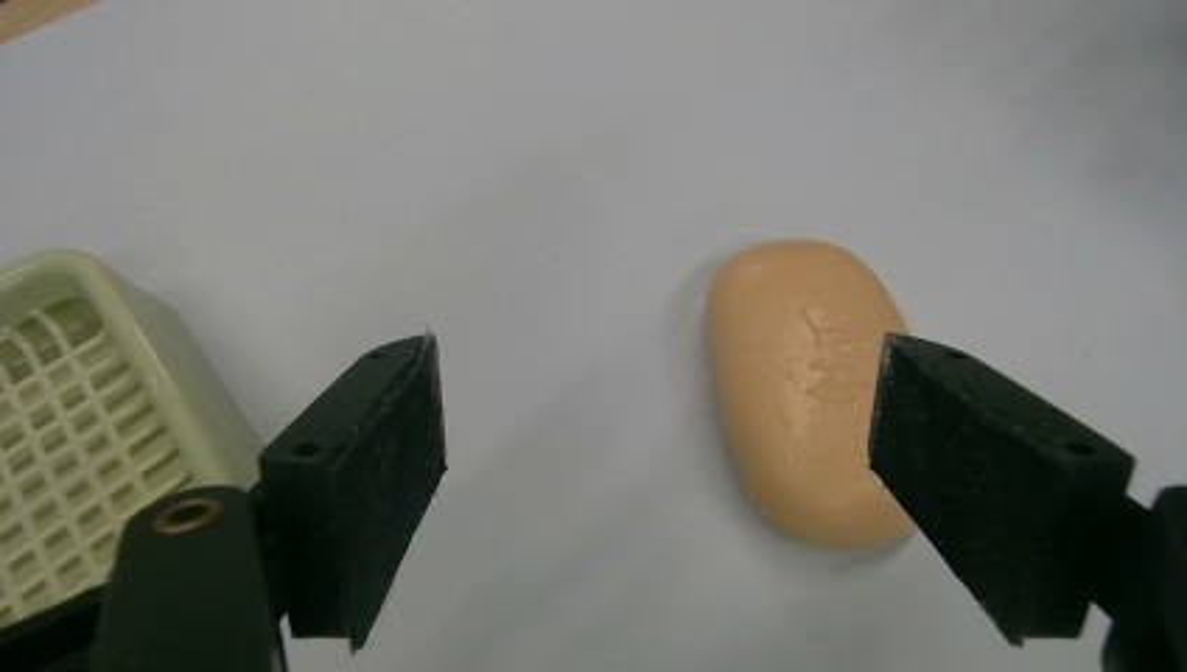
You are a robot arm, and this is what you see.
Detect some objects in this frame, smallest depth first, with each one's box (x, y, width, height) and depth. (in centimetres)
orange soap bar: [708, 241, 205, 305], 17.1 cm
pale green plastic basket: [0, 252, 260, 375], 18.0 cm

